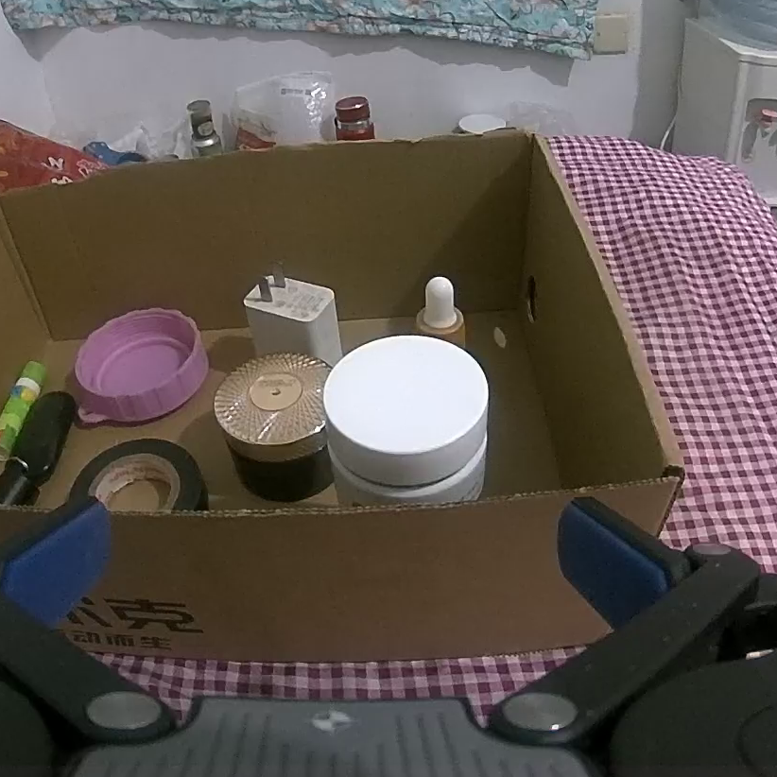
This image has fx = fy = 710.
**Question:** Shifting my gaze from the white-capped bottle near <408, 420> to the gold lid near <273, 427> in this shot, do my eyes move right or left?
**Answer:** left

**Question:** If the robot pushed the purple lid near <139, 377> sideways toward the white charger, would it push to the left or right, as seen by the camera?
**Answer:** right

**Question:** To widen the gap between the white charger and the purple lid near <139, 377>, which way in the picture should the white charger be slid, right or left?
**Answer:** right

